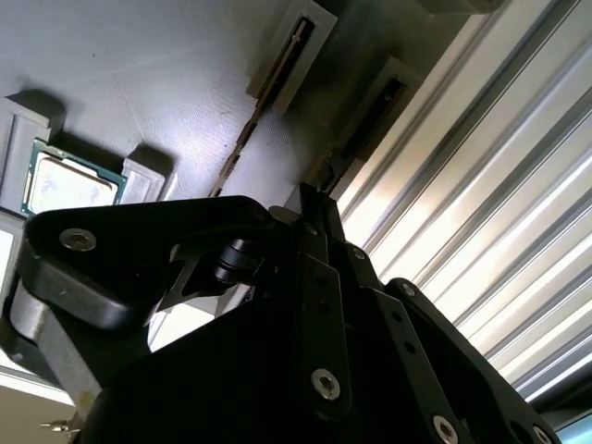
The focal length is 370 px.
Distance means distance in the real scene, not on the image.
- Distance (the spot at pixel (234, 82), the spot at pixel (533, 341)): 23.5 centimeters.
- the spot at pixel (294, 88) z distance from camera: 12.9 centimeters.
- measured depth of the spot at pixel (253, 51): 13.9 centimeters.
- est. distance the spot at pixel (294, 88) to the spot at pixel (253, 51): 2.6 centimeters.
- farther object (the spot at pixel (234, 82) | the spot at pixel (458, 225)): The spot at pixel (458, 225).
- camera range to the spot at pixel (378, 192): 17.6 centimeters.
- the spot at pixel (585, 203) camera range: 18.1 centimeters.
